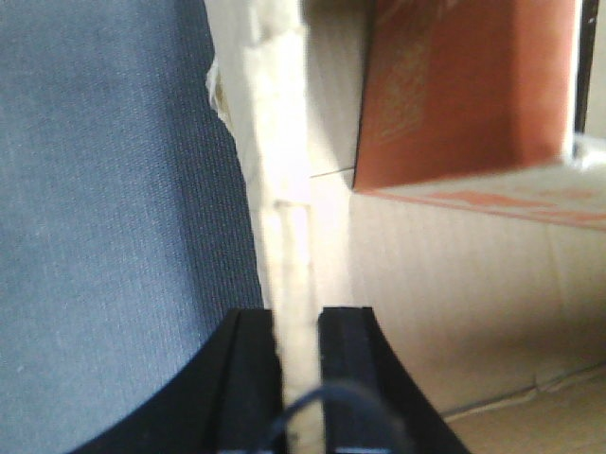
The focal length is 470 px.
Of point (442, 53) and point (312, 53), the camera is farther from point (312, 53).
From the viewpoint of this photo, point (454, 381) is 26.8 centimetres away.
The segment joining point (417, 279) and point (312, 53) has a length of 14.0 centimetres.
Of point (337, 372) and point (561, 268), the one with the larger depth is point (561, 268).
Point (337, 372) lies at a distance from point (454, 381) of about 21.7 centimetres.
